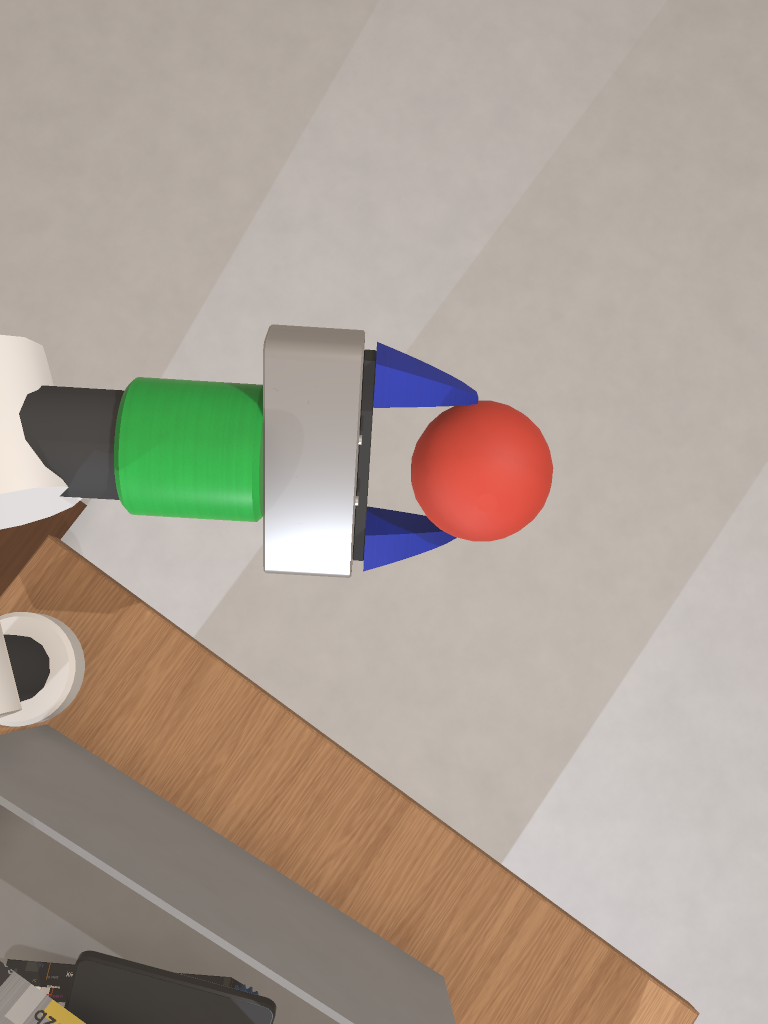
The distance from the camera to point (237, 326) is 159.2 centimetres.
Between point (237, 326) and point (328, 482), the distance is 119.7 centimetres.
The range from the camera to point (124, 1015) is 64.9 centimetres.
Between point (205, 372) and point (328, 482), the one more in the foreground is point (328, 482).
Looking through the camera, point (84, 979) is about 63.9 centimetres away.
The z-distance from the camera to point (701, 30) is 170.1 centimetres.
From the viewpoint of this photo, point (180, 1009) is 64.4 centimetres away.
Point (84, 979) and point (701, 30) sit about 179.2 centimetres from each other.
